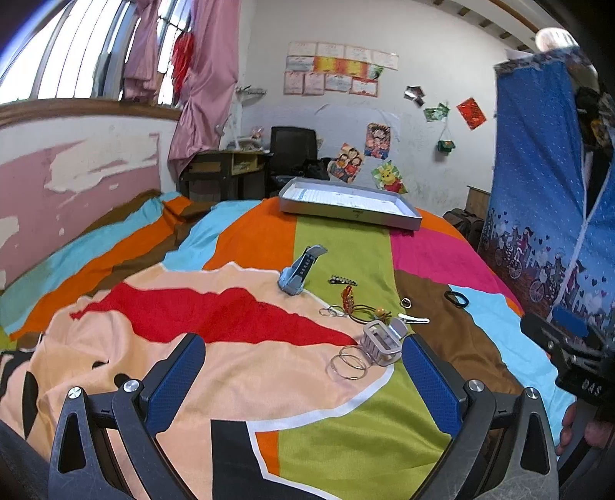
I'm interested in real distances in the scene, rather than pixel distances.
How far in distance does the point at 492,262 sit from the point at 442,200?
4.646 feet

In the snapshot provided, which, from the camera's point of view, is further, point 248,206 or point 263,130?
point 263,130

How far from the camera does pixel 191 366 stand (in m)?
0.091

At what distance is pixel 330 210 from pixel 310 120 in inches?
78.56

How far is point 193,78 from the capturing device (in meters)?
1.017

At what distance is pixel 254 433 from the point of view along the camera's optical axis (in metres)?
0.180

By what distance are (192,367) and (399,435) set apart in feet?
0.681

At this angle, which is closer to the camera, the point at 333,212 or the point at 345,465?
the point at 345,465

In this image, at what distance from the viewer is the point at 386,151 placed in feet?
6.767

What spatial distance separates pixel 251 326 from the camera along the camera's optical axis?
11.55 inches

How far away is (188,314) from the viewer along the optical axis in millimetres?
295

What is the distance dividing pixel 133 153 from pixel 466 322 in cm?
134.7

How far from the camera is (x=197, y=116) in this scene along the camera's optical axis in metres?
1.224

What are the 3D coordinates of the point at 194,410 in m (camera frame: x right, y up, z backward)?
(-0.109, -0.142, -0.187)

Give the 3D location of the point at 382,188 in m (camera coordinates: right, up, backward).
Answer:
(0.800, 0.809, -2.229)

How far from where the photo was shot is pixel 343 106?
1908mm

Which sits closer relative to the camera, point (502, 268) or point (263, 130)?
point (502, 268)
